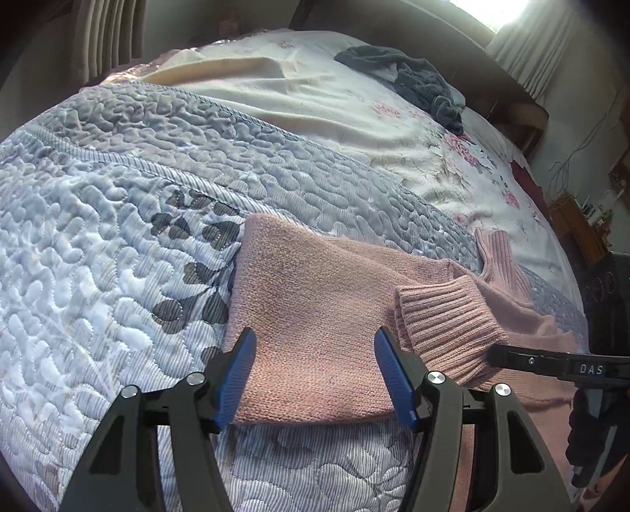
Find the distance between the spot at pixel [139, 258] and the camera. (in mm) 136
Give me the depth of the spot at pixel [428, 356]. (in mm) 159
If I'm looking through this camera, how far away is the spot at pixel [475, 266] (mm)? 325
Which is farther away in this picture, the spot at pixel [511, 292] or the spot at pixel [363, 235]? spot at pixel [511, 292]
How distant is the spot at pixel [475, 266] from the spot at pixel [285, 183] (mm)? 311
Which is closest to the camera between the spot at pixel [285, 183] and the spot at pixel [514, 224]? spot at pixel [285, 183]
